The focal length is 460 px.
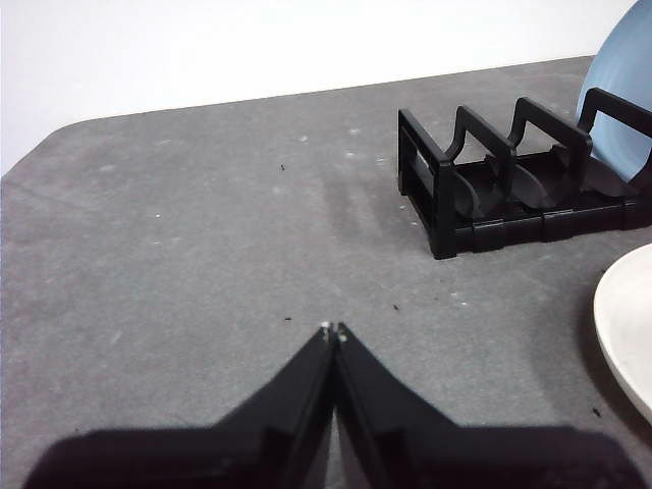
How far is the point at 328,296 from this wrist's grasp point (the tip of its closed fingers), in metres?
0.20

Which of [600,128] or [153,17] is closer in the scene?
[600,128]

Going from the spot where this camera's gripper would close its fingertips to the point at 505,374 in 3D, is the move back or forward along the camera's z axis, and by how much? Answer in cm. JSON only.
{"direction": "forward", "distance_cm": 13.4}

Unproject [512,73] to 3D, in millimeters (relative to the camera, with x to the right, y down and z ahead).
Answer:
(275, -263, 713)

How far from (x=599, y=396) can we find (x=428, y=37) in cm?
62.6

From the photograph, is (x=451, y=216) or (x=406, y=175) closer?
(x=451, y=216)

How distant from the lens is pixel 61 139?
665 mm

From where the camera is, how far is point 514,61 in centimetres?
75.5

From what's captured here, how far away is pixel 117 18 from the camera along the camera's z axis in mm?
660

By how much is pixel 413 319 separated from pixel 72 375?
21.4cm

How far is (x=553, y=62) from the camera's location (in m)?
0.74

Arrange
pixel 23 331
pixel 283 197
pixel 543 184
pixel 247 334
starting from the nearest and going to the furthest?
pixel 247 334
pixel 23 331
pixel 543 184
pixel 283 197

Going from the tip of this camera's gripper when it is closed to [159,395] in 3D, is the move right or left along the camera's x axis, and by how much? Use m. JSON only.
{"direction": "left", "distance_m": 0.101}

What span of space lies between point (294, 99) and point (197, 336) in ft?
1.64

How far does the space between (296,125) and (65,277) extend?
13.74 inches

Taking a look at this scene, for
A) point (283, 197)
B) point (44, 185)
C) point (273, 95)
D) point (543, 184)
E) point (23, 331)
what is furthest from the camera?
point (273, 95)

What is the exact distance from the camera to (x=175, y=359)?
0.29m

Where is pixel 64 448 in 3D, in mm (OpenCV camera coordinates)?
(-32, 24, 54)

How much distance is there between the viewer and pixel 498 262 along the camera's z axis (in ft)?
1.11

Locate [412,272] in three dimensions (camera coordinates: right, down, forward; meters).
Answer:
(0.057, 0.020, 0.338)

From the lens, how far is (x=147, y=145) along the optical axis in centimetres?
60.9

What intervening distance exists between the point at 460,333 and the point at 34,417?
0.25 m

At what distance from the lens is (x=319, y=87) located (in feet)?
2.44

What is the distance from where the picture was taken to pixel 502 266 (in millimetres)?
335

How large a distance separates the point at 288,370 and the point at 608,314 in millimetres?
234

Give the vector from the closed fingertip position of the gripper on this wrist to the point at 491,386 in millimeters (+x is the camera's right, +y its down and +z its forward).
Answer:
(84, 47, 128)

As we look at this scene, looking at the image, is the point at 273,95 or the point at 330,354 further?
the point at 273,95
